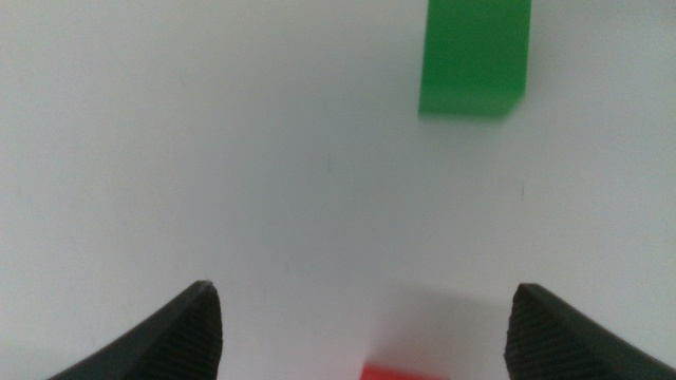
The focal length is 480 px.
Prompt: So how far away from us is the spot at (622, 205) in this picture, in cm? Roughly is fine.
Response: Approx. 27 centimeters.

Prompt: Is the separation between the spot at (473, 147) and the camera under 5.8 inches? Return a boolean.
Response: False

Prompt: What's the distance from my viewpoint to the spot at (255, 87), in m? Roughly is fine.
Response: Approx. 0.30 meters.

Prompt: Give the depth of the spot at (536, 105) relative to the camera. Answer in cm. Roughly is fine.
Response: Approx. 28 centimeters.

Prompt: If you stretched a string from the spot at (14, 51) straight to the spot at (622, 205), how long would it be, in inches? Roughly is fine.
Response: Approx. 16 inches.

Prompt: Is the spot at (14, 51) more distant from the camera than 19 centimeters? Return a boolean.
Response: True

